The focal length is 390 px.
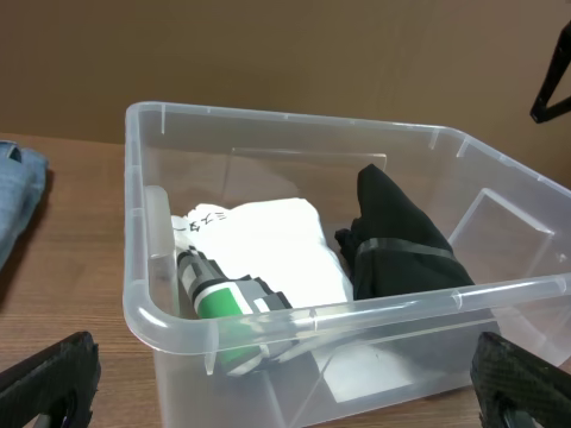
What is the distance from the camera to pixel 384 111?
23.93 inches

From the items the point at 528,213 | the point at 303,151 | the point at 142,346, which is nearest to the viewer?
the point at 142,346

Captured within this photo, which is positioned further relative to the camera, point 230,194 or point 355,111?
point 355,111

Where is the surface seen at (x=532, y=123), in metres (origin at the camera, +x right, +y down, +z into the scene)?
(0.430, -0.159, 0.663)

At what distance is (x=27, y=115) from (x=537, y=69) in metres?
0.764

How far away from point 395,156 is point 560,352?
239 millimetres

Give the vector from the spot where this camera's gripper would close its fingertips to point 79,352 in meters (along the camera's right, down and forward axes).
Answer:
(-0.047, -0.003, -0.008)

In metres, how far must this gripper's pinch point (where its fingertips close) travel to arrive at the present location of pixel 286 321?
0.056

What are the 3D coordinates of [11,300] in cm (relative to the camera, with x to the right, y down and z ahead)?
(-21.3, 6.7, 29.9)

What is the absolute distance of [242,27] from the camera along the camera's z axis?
50.6 cm

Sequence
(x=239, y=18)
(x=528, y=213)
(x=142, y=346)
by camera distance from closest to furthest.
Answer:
1. (x=142, y=346)
2. (x=528, y=213)
3. (x=239, y=18)

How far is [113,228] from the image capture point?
0.398m

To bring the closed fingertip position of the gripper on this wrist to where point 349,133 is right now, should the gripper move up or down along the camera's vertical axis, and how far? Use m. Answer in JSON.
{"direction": "up", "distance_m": 0.117}

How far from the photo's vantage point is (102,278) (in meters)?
0.336

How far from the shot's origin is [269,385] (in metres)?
0.191

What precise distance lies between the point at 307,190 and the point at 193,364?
29.2 centimetres

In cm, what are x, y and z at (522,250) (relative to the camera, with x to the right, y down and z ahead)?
(21.4, 3.3, 34.3)

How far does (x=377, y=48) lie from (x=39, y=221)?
1.566 ft

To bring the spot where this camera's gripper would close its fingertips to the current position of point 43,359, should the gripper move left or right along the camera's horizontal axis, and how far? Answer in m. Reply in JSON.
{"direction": "left", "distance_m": 0.048}

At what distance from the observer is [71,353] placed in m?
0.084

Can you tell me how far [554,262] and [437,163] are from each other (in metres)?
0.172

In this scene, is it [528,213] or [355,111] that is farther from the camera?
[355,111]

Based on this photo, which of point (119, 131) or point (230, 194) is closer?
point (230, 194)

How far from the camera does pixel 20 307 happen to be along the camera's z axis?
296 millimetres

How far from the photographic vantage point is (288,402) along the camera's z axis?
210mm

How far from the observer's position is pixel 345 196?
1.467 ft

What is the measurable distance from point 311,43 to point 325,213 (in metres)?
0.247
